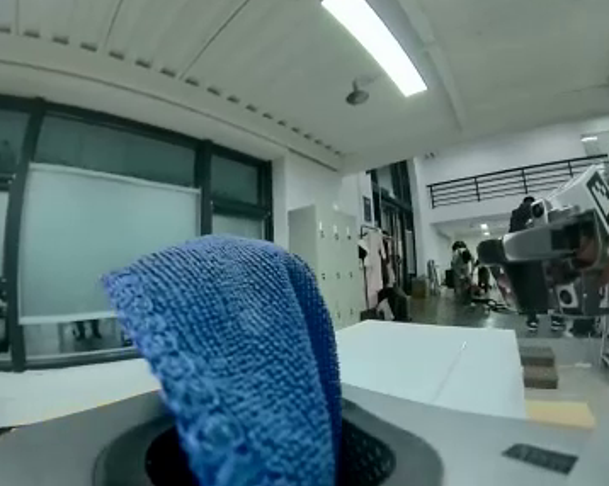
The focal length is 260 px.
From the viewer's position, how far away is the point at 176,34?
1.467 meters

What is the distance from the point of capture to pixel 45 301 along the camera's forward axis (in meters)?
1.330

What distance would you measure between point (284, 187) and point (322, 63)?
143.9cm

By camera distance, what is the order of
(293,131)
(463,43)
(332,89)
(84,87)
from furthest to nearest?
(293,131) > (332,89) > (463,43) > (84,87)

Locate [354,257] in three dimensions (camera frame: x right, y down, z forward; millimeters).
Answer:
(634, 180, 3254)

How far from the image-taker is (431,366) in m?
0.276

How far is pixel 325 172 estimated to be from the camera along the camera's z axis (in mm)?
3709

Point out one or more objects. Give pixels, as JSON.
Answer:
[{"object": "cloth", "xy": [245, 396]}]

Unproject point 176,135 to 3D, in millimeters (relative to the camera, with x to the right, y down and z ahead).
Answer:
(-1291, -1137, 2328)

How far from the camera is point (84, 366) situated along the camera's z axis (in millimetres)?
1476

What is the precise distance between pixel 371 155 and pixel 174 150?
2662 millimetres

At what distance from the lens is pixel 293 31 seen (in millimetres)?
1646

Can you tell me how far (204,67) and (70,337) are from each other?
2.571 meters

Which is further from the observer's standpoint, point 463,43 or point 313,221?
point 313,221

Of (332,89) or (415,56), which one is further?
(332,89)

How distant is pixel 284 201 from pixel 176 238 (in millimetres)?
1349

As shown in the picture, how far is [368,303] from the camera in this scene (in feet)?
13.016

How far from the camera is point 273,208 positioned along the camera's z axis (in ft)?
10.403
